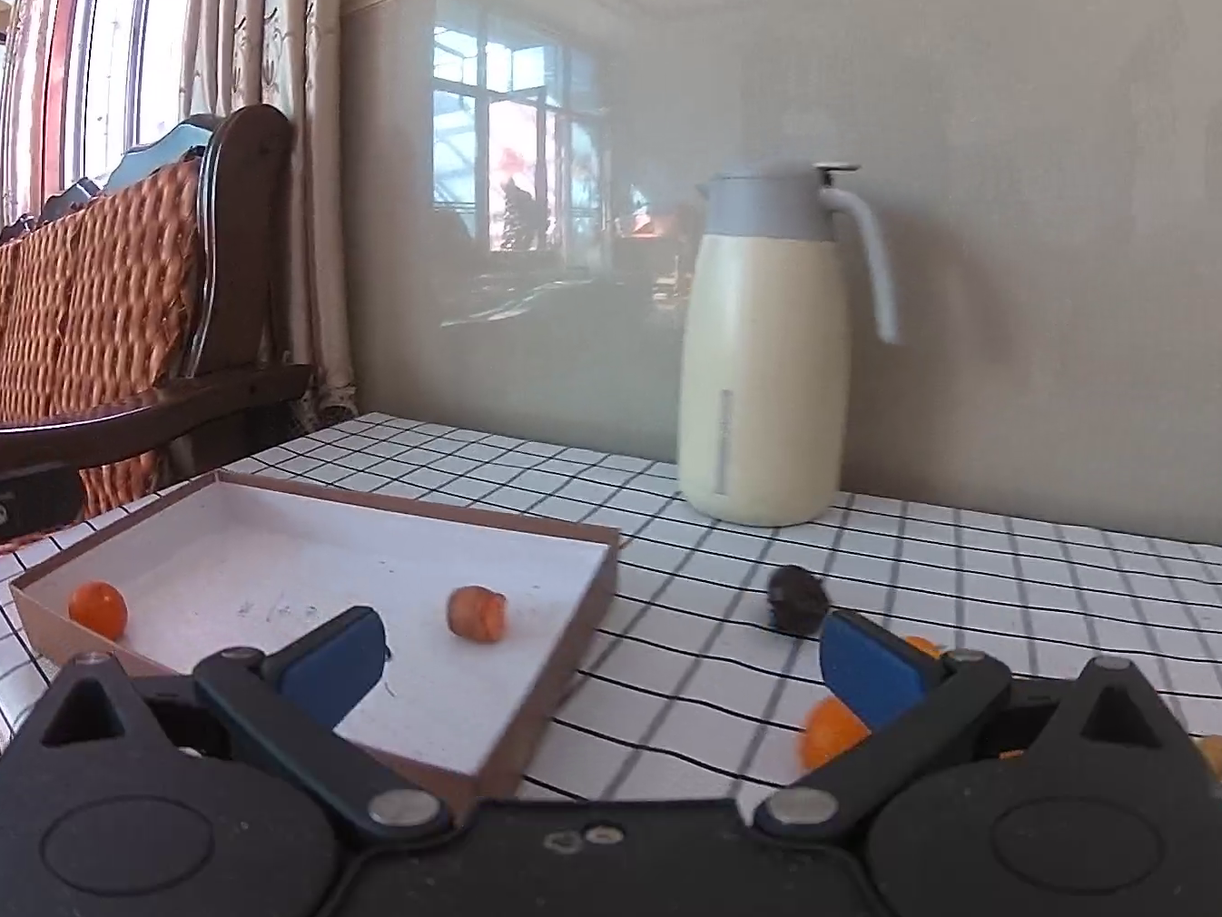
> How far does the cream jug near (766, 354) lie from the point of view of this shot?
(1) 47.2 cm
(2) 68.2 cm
(1)
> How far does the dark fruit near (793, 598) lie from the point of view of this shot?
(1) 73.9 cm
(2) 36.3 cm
(2)
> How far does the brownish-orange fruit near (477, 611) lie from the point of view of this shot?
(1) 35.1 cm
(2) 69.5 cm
(1)
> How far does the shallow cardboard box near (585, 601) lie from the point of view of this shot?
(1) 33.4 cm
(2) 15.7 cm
(1)
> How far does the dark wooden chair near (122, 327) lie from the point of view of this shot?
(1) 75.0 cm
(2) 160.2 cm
(1)
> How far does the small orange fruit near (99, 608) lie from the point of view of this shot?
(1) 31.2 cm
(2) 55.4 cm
(1)
